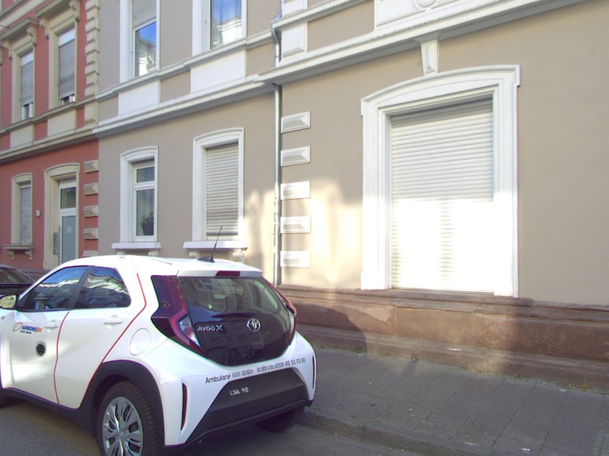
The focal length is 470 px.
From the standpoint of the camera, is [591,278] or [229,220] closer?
[591,278]

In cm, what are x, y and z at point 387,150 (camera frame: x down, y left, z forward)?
(-106, -115, 679)

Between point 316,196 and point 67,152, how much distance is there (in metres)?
7.89

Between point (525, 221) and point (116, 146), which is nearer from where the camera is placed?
point (525, 221)

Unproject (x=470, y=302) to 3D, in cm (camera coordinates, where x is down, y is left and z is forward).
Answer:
(88, -199, 588)

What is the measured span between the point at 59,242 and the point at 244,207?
271 inches

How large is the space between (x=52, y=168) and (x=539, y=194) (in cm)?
1140

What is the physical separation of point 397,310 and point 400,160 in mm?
2050

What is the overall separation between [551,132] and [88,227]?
9.82 metres

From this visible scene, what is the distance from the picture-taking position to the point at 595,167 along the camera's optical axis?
534 centimetres

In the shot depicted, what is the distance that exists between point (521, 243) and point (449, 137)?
165 cm

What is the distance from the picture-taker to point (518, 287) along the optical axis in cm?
571

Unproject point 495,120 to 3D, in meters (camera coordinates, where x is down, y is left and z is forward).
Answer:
(-1.31, -2.38, 6.23)

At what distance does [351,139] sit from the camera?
6953mm

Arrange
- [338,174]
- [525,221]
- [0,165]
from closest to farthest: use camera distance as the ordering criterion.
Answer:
[525,221], [338,174], [0,165]

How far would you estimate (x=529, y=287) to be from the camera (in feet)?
18.4

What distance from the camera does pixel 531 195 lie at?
5.66m

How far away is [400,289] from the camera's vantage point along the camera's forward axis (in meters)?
6.74

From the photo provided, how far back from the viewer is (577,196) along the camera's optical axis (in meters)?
5.41

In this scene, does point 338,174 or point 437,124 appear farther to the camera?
point 338,174

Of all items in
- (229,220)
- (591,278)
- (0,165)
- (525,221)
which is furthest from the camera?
(0,165)

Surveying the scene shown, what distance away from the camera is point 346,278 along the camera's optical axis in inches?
272

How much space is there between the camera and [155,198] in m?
10.9
